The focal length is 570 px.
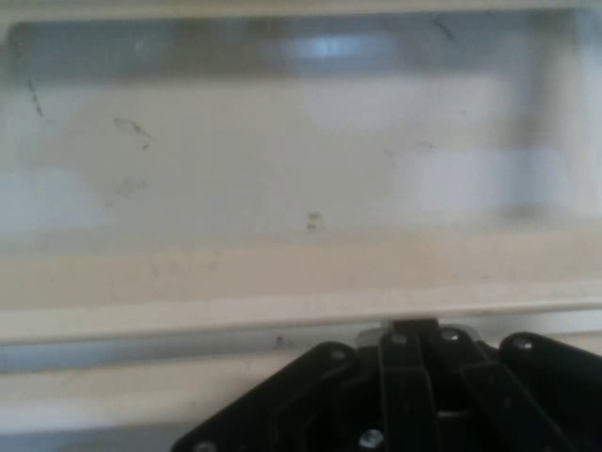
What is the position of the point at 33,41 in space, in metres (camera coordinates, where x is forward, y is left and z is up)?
(0.361, 0.168, 0.115)

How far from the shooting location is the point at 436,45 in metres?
0.378

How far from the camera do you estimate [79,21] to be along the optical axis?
365mm

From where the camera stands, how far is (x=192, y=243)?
0.333m

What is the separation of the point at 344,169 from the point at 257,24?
112 mm

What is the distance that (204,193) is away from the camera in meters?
0.346

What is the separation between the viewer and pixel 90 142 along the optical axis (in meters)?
0.348

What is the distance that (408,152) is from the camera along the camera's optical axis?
360mm

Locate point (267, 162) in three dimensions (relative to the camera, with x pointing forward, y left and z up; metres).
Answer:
(0.353, 0.021, 0.039)

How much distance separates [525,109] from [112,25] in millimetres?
270

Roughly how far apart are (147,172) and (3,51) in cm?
12.1

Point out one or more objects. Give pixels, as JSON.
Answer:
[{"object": "handle", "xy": [188, 319]}]

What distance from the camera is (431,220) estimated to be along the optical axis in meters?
0.351

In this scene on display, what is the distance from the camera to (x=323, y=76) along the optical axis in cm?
36.8

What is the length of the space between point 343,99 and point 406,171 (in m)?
0.062
